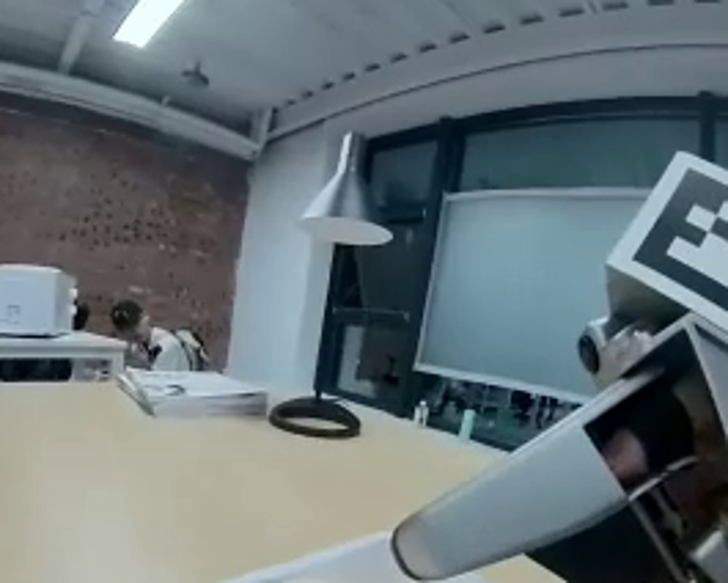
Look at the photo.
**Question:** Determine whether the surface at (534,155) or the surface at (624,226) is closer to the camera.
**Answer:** Pretty sure it's the surface at (624,226).

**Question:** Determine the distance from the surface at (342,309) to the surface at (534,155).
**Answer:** The distance is about 1.88 m.

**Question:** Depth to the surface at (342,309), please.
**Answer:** 3.59 m, roughly.

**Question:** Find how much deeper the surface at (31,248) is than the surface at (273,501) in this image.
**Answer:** That's about 2.55 m.

